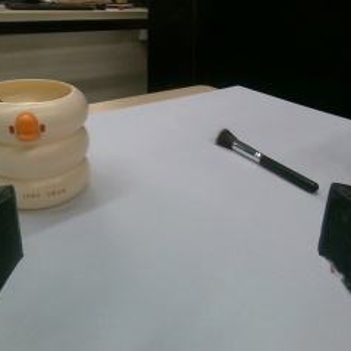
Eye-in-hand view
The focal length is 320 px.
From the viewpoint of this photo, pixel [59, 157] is 260 mm away.
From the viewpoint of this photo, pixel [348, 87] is 1098 mm away.
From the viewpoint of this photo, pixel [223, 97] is 644 mm away.
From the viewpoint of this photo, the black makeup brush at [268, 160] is 394 mm away.
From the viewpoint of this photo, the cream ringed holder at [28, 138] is 229 mm away.
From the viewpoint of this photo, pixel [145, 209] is 295 mm away.
